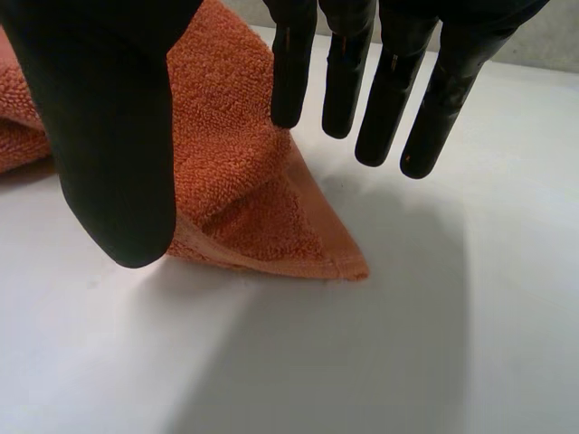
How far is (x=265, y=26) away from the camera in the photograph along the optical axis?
2.299 ft

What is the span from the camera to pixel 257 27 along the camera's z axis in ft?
2.285

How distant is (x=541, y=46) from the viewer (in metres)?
0.554
